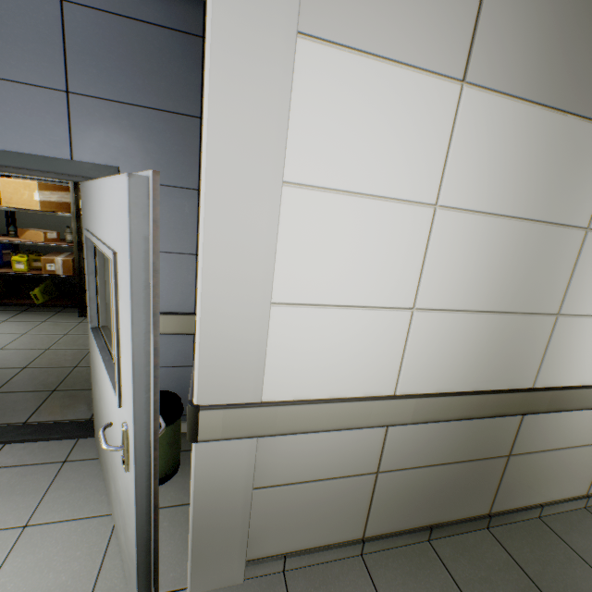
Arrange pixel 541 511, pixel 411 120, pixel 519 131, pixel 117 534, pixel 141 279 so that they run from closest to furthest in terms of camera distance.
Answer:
pixel 141 279 < pixel 411 120 < pixel 519 131 < pixel 117 534 < pixel 541 511

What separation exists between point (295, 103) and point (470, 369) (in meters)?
1.63

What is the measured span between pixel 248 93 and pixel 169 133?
4.45 feet

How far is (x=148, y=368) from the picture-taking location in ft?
3.59

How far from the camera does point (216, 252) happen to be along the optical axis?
3.76ft

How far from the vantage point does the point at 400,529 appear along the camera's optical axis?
1918mm

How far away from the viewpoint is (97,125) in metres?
1.97

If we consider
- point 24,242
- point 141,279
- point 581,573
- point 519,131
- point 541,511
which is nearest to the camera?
point 141,279

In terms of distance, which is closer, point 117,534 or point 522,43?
point 522,43

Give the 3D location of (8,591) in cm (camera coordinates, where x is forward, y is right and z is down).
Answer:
(150, -145, 150)

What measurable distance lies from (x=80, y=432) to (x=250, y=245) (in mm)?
2537

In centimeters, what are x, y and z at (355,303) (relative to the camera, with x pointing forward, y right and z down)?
(140, 28, 4)

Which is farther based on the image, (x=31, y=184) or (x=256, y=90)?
(x=31, y=184)

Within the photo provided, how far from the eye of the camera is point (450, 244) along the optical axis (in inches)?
56.7

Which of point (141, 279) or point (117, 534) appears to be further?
point (117, 534)

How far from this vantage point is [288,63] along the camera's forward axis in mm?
1036

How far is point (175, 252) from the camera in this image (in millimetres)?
2301

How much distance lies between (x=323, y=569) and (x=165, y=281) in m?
2.19

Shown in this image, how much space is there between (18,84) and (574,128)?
313cm

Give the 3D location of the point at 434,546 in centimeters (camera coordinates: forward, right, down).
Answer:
(196, 92, 166)

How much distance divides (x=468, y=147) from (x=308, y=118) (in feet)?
2.47

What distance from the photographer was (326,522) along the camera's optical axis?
1732mm

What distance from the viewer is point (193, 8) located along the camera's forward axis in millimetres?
1938
